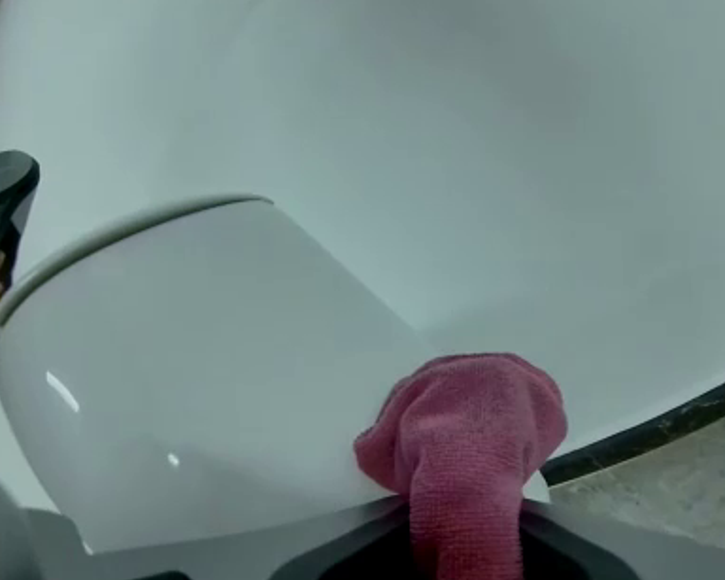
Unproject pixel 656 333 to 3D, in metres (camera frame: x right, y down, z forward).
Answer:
(0.331, 0.033, 0.213)

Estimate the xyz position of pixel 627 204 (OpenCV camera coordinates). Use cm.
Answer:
(24.1, -9.8, 19.8)

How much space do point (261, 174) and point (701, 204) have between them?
48.3 cm

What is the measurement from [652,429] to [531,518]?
1.358 ft

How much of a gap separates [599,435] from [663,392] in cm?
11.8

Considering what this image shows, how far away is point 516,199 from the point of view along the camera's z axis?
0.249 m

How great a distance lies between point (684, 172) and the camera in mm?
159

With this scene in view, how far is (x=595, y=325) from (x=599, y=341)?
0.023 metres

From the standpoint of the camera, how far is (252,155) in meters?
0.354

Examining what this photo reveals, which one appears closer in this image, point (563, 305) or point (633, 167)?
point (633, 167)

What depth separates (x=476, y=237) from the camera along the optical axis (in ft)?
0.916

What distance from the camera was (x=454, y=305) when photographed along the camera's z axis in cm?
31.6

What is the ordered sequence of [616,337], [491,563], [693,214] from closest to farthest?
[491,563] < [693,214] < [616,337]

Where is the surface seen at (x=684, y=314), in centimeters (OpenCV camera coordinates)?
(35.4, 0.6, 19.0)

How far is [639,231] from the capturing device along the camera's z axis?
0.199m

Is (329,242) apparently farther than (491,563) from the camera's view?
Yes

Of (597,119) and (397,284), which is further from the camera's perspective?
(397,284)

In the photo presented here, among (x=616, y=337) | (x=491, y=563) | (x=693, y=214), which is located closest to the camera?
(x=491, y=563)

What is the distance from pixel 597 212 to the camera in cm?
21.5

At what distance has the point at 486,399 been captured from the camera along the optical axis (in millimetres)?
83

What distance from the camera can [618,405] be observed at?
25.9cm

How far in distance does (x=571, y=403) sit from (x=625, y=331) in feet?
0.417

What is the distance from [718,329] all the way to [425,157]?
40.3 cm
